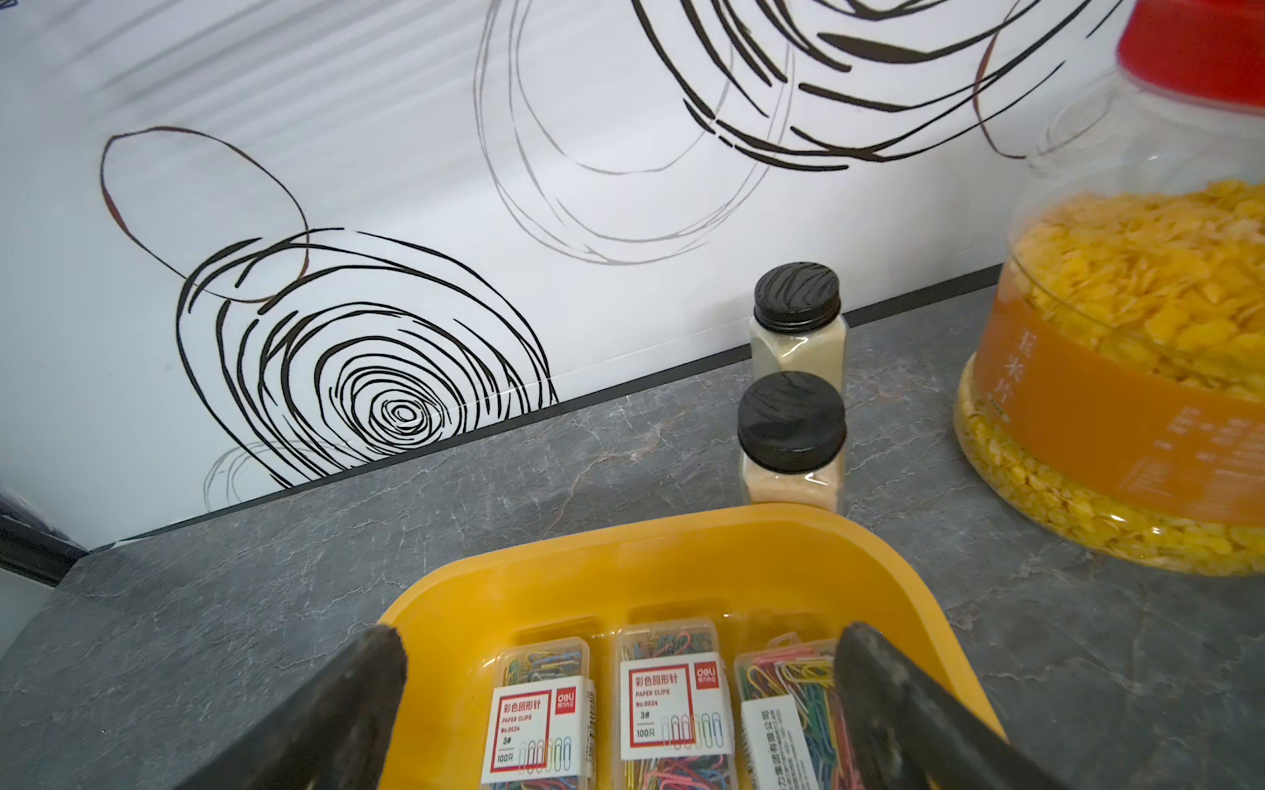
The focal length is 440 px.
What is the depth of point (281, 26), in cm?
24.3
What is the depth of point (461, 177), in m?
0.300
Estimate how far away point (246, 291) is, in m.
0.341
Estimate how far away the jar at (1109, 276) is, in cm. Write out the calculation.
Real span ≈ 17.8 cm
Opposite edges: (1109, 76), (1109, 553)
Span in pixels = 553 − 76 = 477 px
Distance from the camera = focal length × real span / span in pixels = 440 × 17.8 / 477 = 16.4 cm
